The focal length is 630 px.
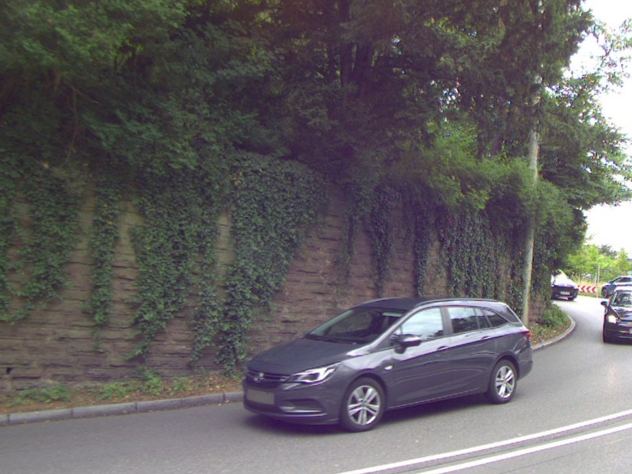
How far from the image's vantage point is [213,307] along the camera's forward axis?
10.0 meters

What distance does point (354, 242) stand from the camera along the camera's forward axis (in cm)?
1195

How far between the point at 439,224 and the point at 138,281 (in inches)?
261

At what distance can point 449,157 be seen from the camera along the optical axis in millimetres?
13250

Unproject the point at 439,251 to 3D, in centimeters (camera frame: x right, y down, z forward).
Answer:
(269, 29, 1349)

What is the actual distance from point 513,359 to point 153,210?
5.80 metres

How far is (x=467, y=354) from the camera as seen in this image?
8.22 meters

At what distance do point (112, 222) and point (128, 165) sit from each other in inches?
33.2

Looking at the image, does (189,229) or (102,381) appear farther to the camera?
(189,229)

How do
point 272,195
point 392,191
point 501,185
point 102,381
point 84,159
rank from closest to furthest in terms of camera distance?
point 102,381, point 84,159, point 272,195, point 392,191, point 501,185

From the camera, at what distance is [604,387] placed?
30.2 feet

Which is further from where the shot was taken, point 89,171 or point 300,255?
point 300,255

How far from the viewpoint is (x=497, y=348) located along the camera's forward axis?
8596 millimetres

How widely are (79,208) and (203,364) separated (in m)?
2.83

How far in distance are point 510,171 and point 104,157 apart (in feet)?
30.7

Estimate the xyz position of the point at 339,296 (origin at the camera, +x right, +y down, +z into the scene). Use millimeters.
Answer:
(452, 1062, 11619)

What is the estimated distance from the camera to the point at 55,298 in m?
9.19

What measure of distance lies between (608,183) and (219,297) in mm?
14444

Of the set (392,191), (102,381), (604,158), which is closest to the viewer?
(102,381)

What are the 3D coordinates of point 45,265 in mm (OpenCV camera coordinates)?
(-3659, 398, 9063)

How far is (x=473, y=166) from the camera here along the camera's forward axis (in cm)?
1411

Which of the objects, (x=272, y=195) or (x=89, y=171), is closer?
(x=89, y=171)

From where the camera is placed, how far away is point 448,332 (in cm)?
795
